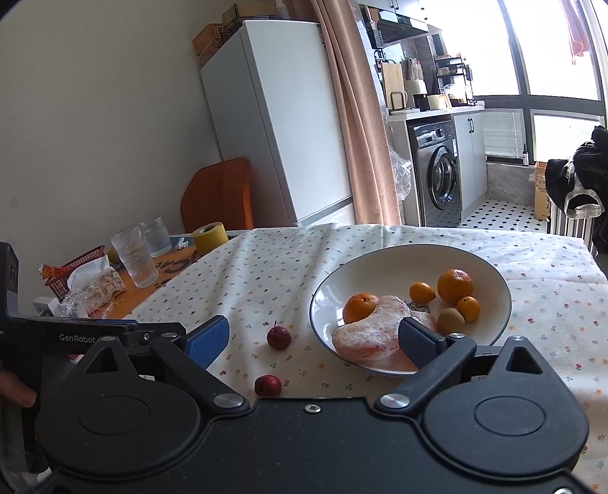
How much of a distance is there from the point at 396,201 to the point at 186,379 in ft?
4.58

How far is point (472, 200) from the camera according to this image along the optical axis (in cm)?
210.6

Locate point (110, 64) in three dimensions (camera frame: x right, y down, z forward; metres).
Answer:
(-0.994, -0.916, 0.890)

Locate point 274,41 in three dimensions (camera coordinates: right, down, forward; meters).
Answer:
(-0.146, -0.821, 0.880)

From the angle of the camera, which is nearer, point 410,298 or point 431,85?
point 410,298

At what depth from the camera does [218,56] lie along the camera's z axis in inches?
39.52

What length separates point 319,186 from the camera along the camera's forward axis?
3.813ft

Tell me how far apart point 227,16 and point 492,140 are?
244.3 cm

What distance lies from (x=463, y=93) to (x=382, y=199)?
1.72m

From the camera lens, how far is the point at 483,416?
0.04 metres

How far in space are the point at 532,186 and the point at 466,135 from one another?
82.0 cm

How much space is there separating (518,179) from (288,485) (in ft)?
9.29

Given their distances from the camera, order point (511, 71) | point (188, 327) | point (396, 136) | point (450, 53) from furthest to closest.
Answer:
point (450, 53) > point (511, 71) > point (396, 136) > point (188, 327)

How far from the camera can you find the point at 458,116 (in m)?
1.76

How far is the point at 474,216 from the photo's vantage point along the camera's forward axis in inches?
82.40

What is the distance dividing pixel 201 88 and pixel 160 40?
1.290 ft

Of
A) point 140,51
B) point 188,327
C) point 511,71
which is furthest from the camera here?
point 511,71

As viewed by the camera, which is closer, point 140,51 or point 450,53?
point 140,51

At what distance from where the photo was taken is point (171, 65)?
3.598 feet

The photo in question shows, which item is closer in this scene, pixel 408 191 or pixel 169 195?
pixel 169 195

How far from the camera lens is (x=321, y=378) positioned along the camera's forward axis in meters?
0.24

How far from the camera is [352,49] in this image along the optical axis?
1.04 meters

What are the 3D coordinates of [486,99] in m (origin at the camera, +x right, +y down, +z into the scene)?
(1.621, -1.407, 1.989)
